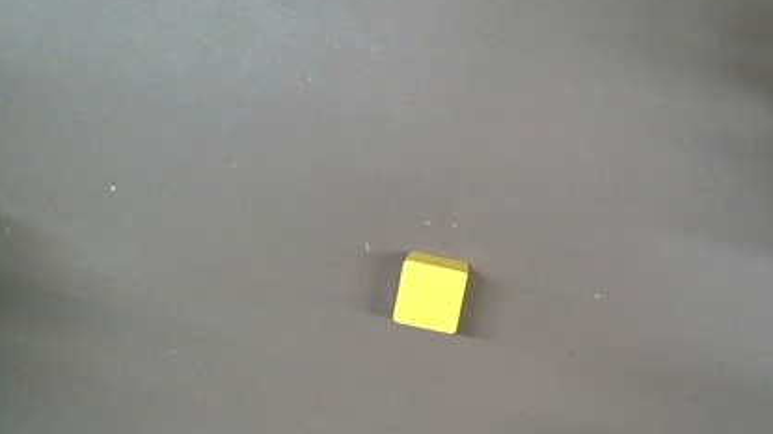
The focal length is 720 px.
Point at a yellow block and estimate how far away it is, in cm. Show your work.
Pixel: (433, 284)
Opposite edges: (423, 329), (438, 257)
Apparent size = √((438 - 423)² + (329 - 257)²) = 74 px
Actual size ≈ 5.5 cm
Depth = focal length × actual size / apparent size = 720 × 5.5 / 74 = 53.5 cm
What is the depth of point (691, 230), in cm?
57.9
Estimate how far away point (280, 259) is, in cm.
59.9
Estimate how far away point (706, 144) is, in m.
0.569
